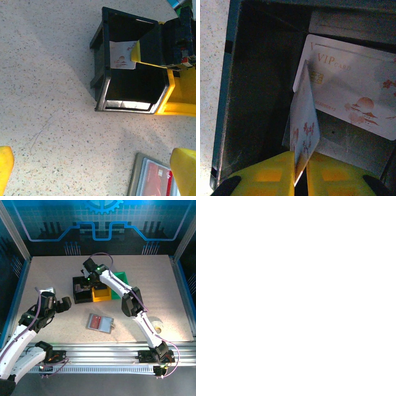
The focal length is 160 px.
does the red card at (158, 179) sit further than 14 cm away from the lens Yes.
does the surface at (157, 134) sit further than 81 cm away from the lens No.
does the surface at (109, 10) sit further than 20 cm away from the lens Yes.
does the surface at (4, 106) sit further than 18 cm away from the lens Yes.
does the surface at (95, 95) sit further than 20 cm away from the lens Yes.
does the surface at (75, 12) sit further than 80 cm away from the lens No.
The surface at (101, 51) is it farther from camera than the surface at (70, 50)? No.
